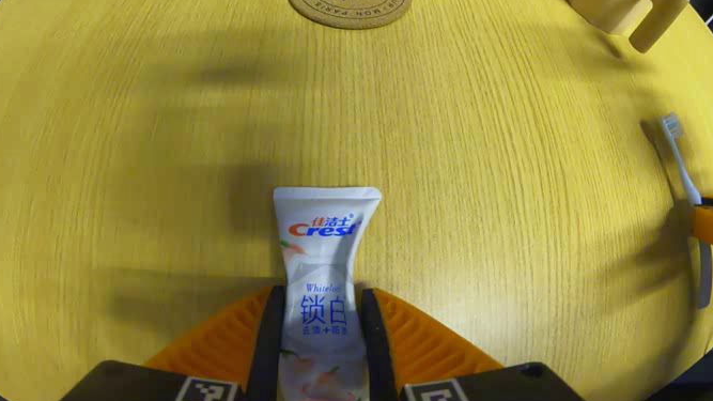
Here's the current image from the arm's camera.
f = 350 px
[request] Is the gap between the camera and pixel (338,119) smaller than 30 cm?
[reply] yes
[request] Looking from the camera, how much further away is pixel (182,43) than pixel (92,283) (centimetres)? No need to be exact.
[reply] The depth of pixel (182,43) exceeds that of pixel (92,283) by 4 cm.
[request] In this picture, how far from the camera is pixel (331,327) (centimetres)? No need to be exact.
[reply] Pixel (331,327) is at a depth of 12 cm.
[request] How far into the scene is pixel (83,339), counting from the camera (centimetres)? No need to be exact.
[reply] Measured from the camera, pixel (83,339) is 13 cm away.
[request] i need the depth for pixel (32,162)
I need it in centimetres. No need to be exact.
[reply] The picture puts pixel (32,162) at a depth of 15 cm.
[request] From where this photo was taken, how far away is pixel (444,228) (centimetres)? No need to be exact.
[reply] The range from the camera to pixel (444,228) is 17 cm.
